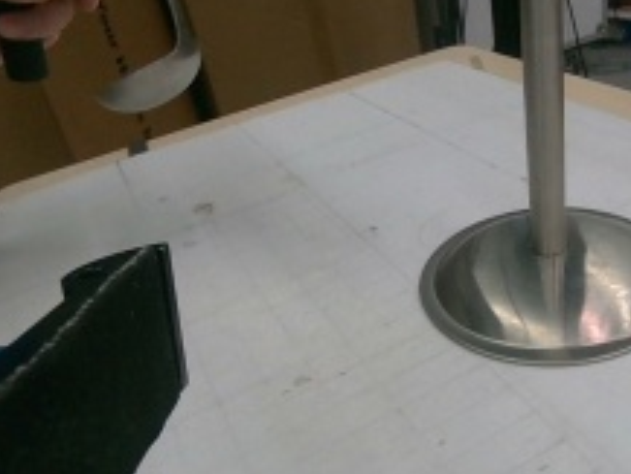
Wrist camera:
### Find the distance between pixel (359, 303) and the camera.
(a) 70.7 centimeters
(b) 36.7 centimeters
b

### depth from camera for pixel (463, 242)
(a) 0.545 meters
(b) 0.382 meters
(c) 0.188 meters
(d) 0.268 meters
b

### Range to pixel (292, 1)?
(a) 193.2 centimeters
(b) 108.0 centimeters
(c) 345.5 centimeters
a

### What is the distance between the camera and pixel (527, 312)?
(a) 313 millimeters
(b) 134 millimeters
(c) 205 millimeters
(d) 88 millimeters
a

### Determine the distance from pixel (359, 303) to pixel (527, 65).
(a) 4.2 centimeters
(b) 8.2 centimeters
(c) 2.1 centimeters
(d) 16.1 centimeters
d

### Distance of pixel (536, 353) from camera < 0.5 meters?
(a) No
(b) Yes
b

